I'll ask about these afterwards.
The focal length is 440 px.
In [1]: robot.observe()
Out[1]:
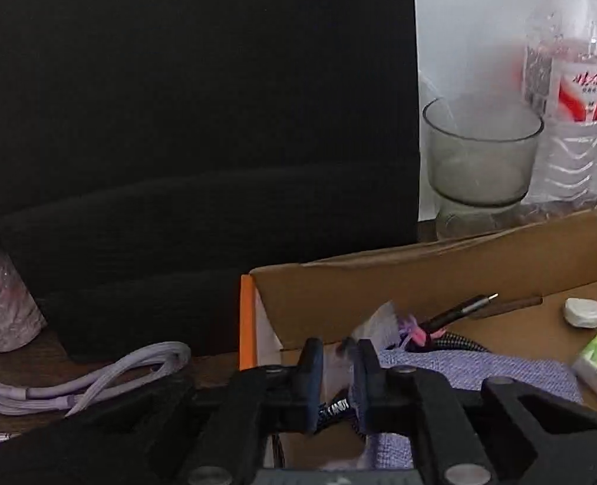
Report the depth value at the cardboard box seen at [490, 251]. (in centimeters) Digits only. 23.9
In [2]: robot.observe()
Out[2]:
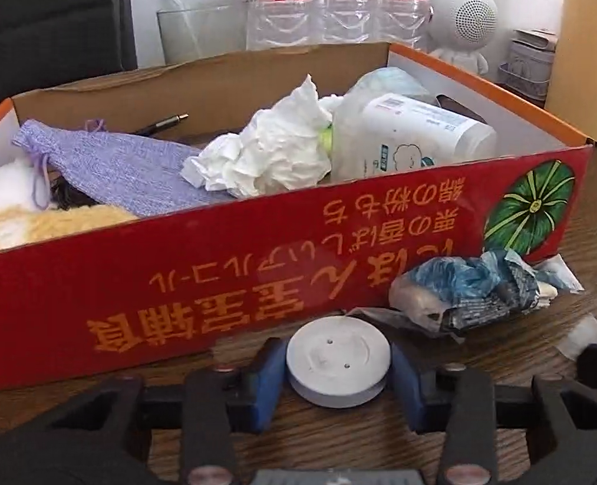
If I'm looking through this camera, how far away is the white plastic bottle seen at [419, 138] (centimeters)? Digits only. 20.5
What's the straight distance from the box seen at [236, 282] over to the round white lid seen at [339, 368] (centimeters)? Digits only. 4.8
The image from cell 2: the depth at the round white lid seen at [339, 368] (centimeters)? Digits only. 15.3
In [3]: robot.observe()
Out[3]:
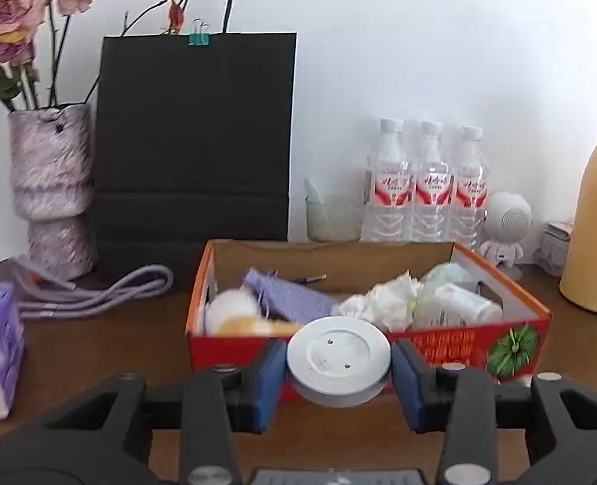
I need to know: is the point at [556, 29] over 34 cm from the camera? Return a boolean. true
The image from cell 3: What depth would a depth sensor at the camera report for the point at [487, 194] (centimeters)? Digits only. 66.5
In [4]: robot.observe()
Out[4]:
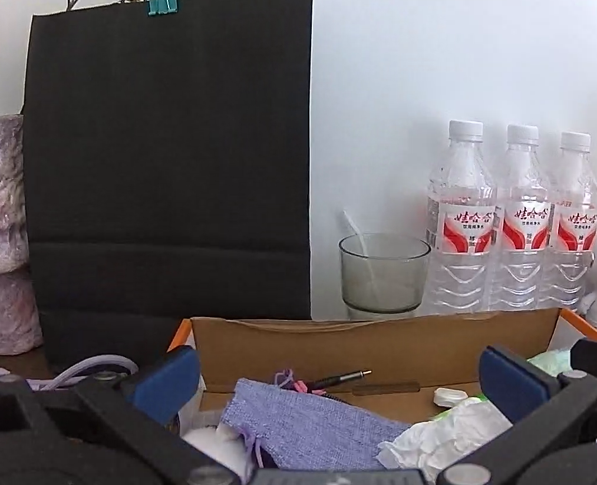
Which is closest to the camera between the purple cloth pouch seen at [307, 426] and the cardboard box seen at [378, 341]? purple cloth pouch
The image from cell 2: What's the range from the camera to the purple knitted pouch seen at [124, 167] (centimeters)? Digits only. 23.7
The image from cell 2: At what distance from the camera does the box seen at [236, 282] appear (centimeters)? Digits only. 15.7
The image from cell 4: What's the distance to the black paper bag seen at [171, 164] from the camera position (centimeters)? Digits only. 32.1
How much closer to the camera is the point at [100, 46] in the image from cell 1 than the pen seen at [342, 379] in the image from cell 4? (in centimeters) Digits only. 15.5
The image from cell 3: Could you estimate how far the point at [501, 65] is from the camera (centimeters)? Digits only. 60.4
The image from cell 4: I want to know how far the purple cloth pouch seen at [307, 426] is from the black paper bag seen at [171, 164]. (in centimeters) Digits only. 21.0
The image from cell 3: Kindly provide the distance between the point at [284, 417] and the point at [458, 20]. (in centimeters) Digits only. 59.7
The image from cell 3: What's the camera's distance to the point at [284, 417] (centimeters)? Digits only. 33.8
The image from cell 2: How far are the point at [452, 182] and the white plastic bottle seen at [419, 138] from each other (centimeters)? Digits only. 5.3
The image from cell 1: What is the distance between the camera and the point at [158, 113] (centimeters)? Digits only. 19.6
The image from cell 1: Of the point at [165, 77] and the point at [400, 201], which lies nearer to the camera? point at [165, 77]
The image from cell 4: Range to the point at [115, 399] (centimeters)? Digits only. 8.5
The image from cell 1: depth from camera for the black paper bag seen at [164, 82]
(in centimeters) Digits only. 18.7
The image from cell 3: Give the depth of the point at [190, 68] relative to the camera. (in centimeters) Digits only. 49.2
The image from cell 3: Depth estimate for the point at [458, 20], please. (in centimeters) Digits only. 58.0
